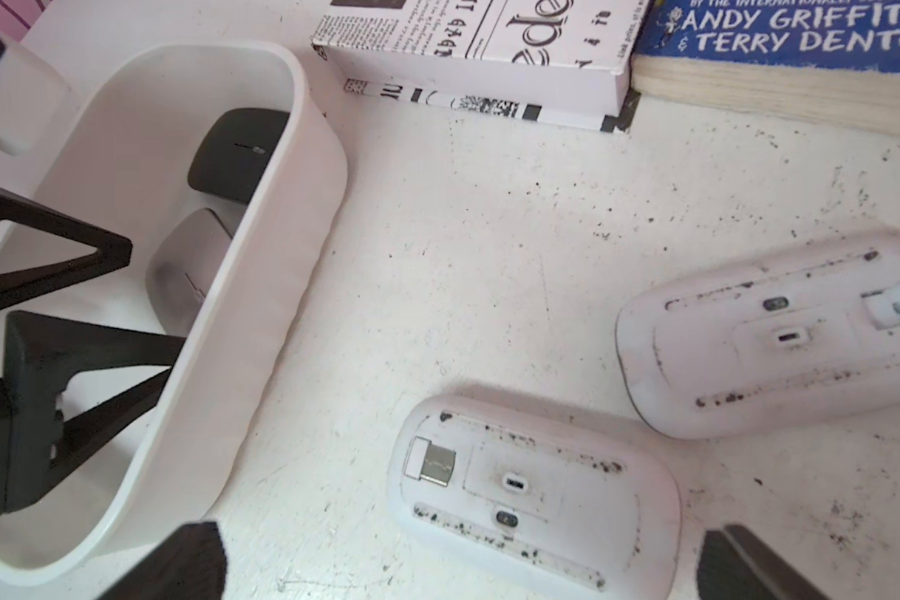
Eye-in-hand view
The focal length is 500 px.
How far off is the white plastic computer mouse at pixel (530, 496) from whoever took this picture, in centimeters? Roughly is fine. around 18 centimeters
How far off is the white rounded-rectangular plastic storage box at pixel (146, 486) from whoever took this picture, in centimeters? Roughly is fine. around 20 centimeters
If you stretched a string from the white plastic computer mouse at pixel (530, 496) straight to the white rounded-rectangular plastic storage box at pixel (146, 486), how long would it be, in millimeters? around 155 millimeters
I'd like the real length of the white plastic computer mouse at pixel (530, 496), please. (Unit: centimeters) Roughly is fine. around 11 centimeters
